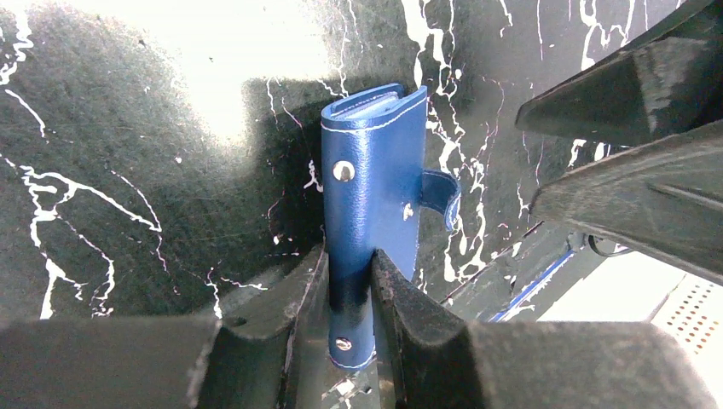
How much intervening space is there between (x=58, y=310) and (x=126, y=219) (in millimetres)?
38

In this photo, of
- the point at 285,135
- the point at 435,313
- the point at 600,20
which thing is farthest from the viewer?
the point at 600,20

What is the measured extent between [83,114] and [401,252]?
0.417 feet

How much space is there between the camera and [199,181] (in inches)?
5.23

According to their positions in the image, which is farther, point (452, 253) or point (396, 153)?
point (452, 253)

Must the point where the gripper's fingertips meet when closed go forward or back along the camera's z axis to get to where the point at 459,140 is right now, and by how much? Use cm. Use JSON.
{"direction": "forward", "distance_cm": 5.3}

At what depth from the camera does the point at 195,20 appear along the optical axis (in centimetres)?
11.4

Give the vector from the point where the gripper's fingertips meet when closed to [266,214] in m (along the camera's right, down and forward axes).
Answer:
(-0.034, -0.015, 0.003)

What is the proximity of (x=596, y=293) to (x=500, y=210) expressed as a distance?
283 mm

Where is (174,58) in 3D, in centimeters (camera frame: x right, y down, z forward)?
(-5.7, -4.7, 11.4)

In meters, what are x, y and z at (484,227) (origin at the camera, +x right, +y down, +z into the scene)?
(0.088, 0.013, 0.249)

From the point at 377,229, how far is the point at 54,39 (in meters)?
0.108

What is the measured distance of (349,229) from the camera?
12.1 centimetres

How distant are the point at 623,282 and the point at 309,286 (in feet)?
1.782

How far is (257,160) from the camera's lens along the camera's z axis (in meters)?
0.142

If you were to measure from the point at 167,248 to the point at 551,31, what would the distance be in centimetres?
23.2

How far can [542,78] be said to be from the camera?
0.224m

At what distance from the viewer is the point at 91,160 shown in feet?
0.367

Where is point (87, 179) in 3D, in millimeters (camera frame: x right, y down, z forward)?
(-83, -9, 113)

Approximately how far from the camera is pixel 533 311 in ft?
1.149

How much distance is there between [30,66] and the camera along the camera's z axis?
0.097m

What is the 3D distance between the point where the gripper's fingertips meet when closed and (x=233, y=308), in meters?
0.058

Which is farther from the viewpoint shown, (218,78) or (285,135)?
(285,135)

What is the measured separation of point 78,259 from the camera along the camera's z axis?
0.393 ft

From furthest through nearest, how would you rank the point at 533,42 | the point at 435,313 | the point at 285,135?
the point at 533,42, the point at 285,135, the point at 435,313

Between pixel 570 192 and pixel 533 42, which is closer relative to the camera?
pixel 570 192

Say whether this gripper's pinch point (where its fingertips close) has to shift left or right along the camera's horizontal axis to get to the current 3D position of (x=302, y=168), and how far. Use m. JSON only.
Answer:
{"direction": "left", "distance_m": 0.020}
